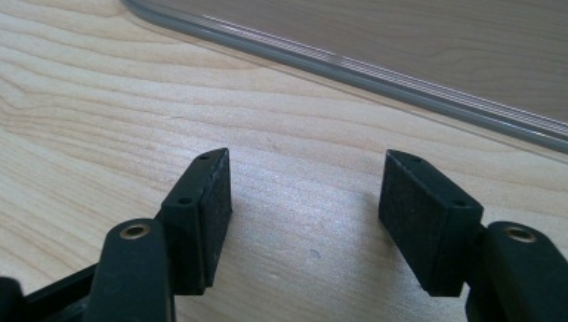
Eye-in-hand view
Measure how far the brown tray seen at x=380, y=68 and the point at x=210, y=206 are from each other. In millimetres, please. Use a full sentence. The distance from the brown tray seen at x=380, y=68 to the point at x=210, y=206 is 102 mm.
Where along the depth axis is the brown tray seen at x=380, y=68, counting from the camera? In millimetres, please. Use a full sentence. From the look of it, the brown tray seen at x=380, y=68 is 140 mm from the camera.
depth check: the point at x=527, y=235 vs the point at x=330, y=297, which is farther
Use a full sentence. Between the point at x=527, y=235 and the point at x=330, y=297, the object deeper in the scene is the point at x=330, y=297.
